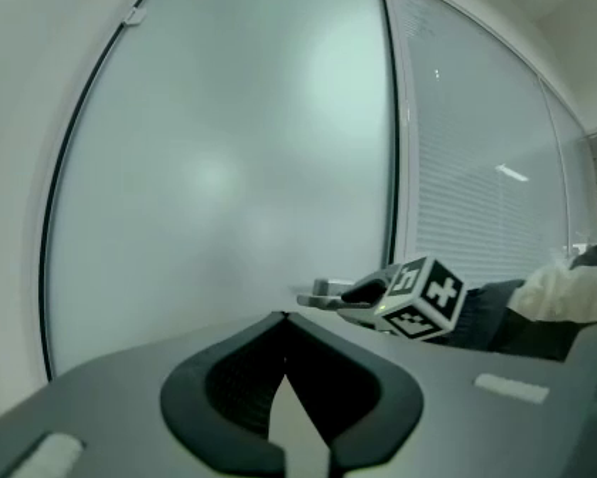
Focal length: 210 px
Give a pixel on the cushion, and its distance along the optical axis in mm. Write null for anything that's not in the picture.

null

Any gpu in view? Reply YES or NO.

NO

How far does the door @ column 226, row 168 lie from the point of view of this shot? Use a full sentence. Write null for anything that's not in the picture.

The door @ column 226, row 168 sits 419 millimetres from the camera.

